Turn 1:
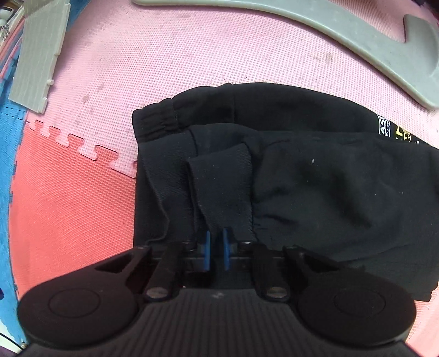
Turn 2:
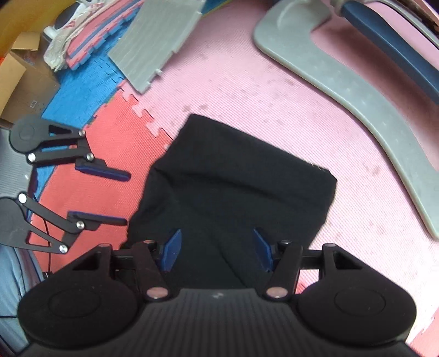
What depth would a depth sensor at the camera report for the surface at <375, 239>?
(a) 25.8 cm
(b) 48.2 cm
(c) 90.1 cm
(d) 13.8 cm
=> a
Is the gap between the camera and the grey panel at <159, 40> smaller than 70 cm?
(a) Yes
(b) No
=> a
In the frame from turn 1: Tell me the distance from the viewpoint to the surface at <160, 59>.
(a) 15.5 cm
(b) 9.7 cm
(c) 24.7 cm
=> c
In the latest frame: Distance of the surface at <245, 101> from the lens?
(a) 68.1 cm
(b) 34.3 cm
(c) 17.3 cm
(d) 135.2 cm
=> b
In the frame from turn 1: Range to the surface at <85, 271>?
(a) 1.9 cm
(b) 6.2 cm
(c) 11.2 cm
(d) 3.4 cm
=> b
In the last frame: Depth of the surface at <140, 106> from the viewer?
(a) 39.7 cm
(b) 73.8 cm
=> a
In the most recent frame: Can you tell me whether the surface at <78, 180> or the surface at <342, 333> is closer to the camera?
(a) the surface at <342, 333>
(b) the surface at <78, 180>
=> a
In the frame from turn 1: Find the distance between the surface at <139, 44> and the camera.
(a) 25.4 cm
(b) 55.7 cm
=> a
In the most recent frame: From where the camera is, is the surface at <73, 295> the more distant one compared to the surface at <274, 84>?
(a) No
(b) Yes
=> a
